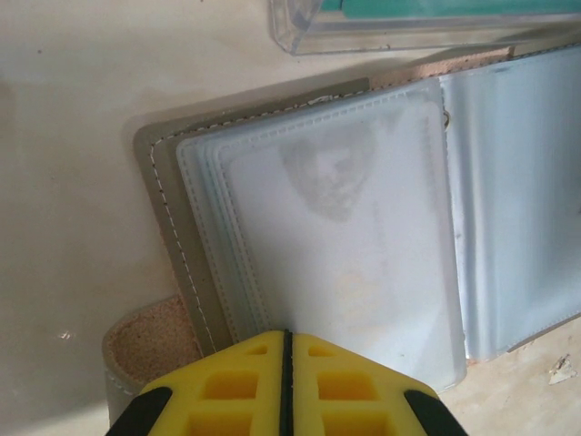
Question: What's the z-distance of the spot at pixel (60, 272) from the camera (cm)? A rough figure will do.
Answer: I'd say 8 centimetres.

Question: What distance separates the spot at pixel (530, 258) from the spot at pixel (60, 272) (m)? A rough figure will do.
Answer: ~0.14 metres

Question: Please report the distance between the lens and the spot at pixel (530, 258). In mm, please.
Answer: The depth is 116 millimetres.

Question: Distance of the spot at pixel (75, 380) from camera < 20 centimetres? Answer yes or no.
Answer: yes

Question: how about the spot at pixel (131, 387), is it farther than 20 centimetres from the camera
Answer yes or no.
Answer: no

